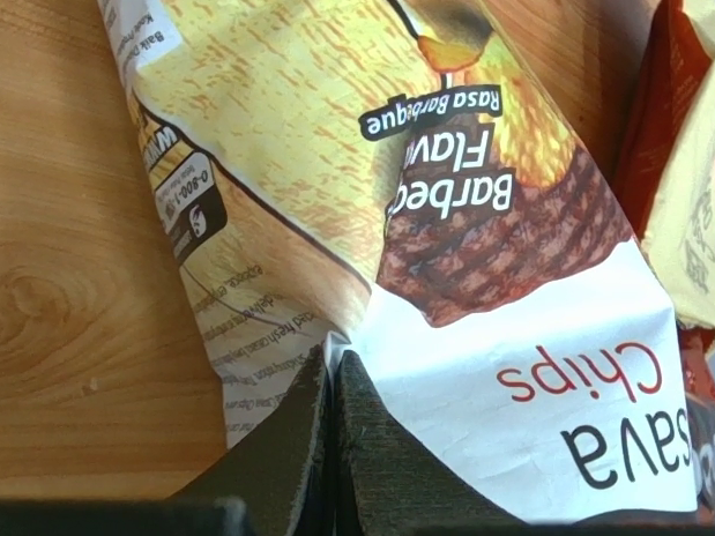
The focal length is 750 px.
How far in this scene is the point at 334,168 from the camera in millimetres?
152

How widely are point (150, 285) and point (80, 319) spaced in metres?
0.023

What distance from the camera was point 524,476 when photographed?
152 millimetres

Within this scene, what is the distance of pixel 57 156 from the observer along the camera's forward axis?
18.2 cm

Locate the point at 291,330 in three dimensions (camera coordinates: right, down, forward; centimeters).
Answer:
(-1.4, 1.3, 15.4)

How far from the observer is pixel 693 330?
0.390 m

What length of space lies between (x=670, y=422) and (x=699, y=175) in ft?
0.805

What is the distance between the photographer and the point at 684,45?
1.289ft

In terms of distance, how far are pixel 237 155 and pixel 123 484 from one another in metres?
0.091

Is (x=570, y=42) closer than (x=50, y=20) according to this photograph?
No

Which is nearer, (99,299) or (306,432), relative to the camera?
(306,432)

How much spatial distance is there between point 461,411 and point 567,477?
2.7 centimetres

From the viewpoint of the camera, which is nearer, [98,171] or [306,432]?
[306,432]

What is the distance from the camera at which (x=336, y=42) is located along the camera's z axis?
158mm

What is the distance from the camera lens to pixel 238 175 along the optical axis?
154 mm

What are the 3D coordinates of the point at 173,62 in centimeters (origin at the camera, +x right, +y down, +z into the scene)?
(-3.9, -4.4, 15.9)

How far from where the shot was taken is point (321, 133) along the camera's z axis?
0.503ft

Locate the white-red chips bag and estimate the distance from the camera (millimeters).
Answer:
[402,184], 155 millimeters
